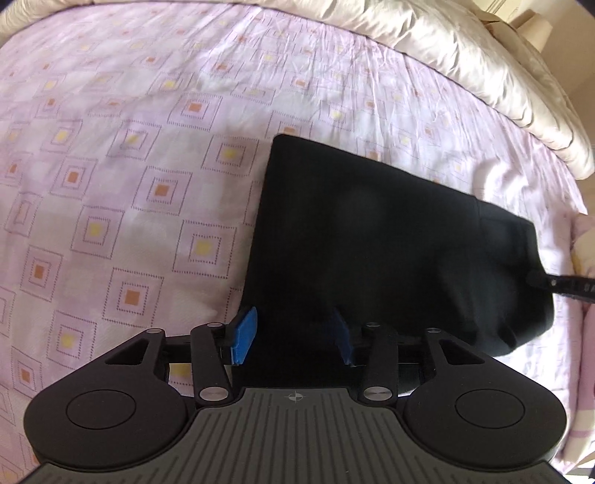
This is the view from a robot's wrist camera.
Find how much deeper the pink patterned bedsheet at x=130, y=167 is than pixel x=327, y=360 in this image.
1.4 inches
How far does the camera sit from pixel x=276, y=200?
7.3 inches
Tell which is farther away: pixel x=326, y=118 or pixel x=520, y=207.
pixel x=520, y=207
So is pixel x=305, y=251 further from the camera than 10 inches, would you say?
no
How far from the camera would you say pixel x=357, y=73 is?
12.2 inches
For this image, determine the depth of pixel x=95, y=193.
6.6 inches
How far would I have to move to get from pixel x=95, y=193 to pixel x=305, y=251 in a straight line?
6.6 inches
